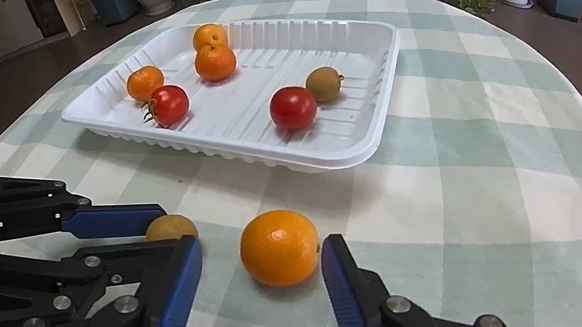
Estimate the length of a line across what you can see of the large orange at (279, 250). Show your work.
Actual span ~ 3.3 cm
Opposite edges: (279, 210), (279, 286)
Apparent span = 286 - 210 = 76 px
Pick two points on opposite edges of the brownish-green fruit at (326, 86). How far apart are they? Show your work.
Actual span ~ 2.5 cm
Opposite edges: (312, 71), (336, 96)
Apparent span = sqrt((336 - 312)**2 + (96 - 71)**2) = 35 px
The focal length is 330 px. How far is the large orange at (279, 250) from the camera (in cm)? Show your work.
Depth = focal length * actual span / apparent span = 330 * 3.3 / 76 = 14.3 cm
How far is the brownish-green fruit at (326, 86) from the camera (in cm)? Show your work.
Depth = focal length * actual span / apparent span = 330 * 2.5 / 35 = 23.6 cm
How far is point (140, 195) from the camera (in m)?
0.218
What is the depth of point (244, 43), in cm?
34.9
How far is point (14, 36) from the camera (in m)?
2.791
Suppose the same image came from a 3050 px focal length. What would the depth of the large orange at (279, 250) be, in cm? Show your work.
Depth = focal length * actual span / apparent span = 3050 * 3.3 / 76 = 132.4 cm
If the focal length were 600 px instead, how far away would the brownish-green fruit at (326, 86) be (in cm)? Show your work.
Depth = focal length * actual span / apparent span = 600 * 2.5 / 35 = 42.9 cm
